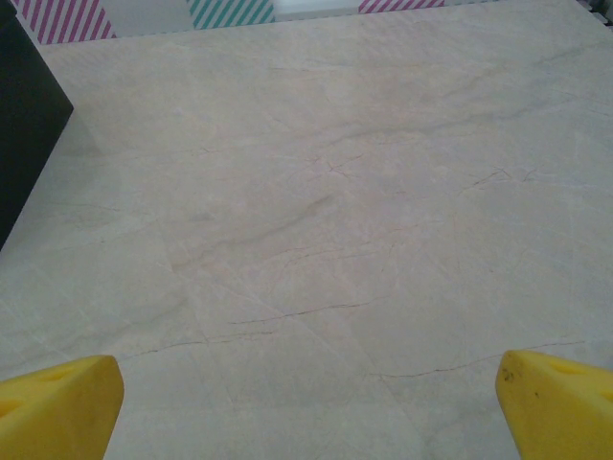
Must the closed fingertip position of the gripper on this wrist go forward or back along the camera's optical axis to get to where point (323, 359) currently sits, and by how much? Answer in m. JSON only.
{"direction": "forward", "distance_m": 0.066}

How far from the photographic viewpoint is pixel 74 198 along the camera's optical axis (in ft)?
0.771

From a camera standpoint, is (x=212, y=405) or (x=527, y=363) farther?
(x=212, y=405)

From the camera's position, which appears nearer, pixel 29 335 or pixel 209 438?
pixel 209 438

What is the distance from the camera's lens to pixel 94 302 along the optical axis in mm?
186

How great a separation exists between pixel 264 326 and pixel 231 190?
9.2cm

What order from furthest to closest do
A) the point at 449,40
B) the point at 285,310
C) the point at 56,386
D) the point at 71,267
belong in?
the point at 449,40 > the point at 71,267 > the point at 285,310 > the point at 56,386

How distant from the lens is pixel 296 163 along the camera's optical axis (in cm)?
23.8

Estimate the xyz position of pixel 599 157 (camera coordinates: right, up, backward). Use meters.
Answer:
(0.175, 0.043, -0.220)

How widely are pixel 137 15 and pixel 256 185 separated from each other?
0.959ft

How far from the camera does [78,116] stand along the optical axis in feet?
0.967

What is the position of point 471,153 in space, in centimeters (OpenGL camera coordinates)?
(10.5, 4.8, -23.1)

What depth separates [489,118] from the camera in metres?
0.251

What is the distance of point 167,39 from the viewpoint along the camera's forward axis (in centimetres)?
37.0

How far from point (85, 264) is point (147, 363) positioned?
0.073 metres

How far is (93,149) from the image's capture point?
0.871 ft

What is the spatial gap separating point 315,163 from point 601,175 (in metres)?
0.163

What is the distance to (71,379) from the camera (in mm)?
77

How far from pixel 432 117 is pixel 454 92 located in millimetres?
36

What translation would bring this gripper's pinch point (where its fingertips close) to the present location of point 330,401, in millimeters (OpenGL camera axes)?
(10, -32, -56)

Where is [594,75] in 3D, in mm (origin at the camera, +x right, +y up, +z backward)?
(213, 114, -272)

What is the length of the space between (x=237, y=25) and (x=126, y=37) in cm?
11.3

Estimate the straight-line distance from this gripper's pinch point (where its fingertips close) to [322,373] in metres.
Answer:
0.067

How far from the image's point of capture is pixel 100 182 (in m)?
0.242

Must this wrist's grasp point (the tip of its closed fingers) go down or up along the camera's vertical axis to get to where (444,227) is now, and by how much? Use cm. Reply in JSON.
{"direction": "up", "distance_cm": 3.7}

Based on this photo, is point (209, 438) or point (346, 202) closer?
point (209, 438)

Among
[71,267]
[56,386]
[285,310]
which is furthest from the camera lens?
[71,267]
